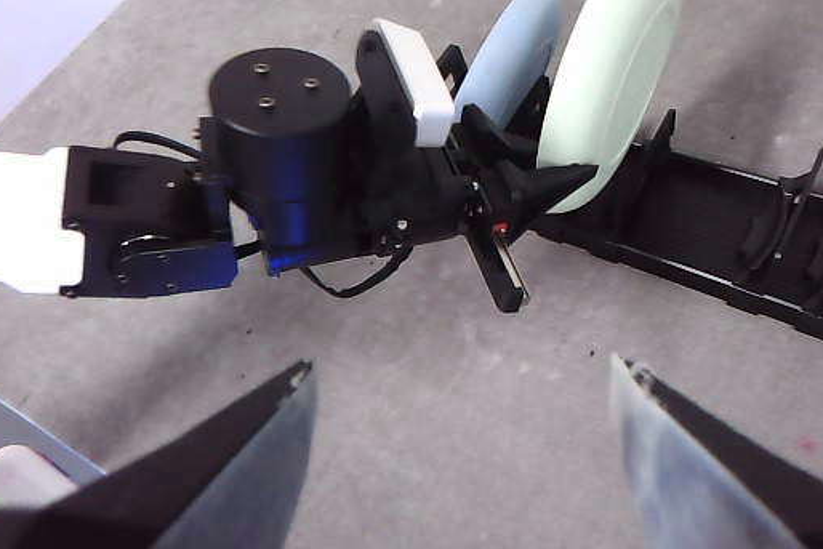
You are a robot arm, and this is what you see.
- In gripper coordinates, how is the green plate located at 612,40 offset from the fingertips?
- Right by 7.3 centimetres, up by 3.2 centimetres, forward by 28.2 centimetres.
